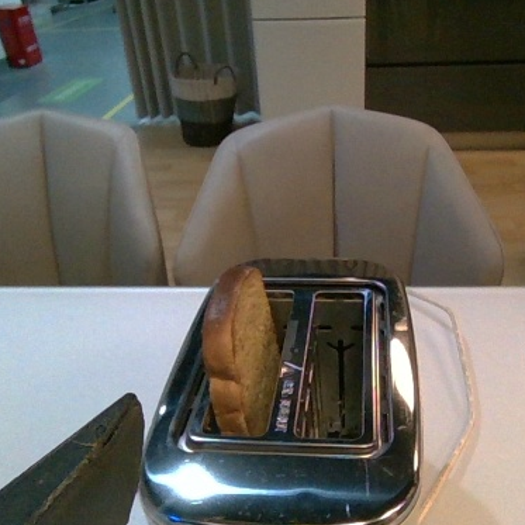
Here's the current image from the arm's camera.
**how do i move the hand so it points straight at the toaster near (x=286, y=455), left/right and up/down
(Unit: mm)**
left 29 millimeters; down 147 millimeters

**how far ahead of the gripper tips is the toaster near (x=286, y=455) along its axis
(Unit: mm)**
131 millimeters

